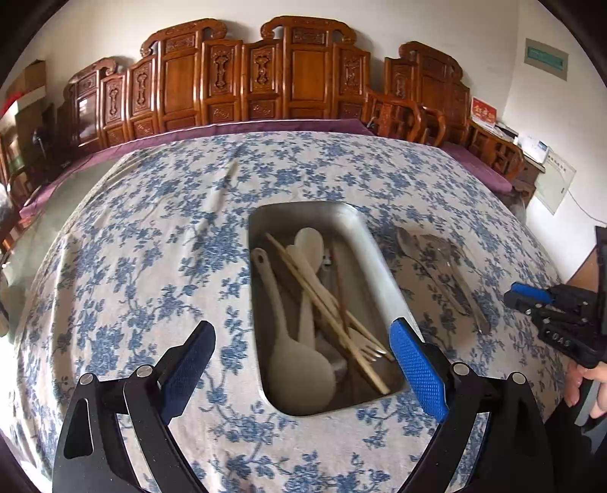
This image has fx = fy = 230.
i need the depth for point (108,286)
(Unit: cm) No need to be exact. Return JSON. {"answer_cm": 22}
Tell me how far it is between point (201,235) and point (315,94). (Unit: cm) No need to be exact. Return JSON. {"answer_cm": 115}
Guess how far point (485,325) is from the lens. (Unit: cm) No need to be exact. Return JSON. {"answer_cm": 21}
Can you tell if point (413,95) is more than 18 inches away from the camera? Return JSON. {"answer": true}
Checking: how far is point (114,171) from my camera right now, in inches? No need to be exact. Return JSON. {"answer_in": 17}
